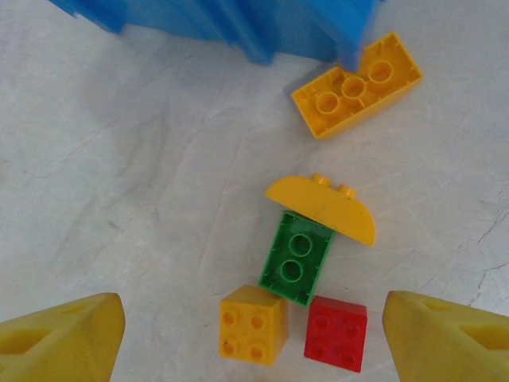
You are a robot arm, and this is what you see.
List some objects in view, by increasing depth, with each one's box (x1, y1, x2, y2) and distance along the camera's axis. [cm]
- blue plastic bin: [50, 0, 378, 72], 13.8 cm
- yellow curved toy block: [265, 173, 375, 246], 16.3 cm
- yellow toy brick: [219, 285, 288, 365], 16.8 cm
- red toy brick: [304, 296, 367, 372], 17.3 cm
- yellow toy brick: [292, 32, 423, 139], 18.1 cm
- green toy brick: [258, 211, 334, 306], 18.8 cm

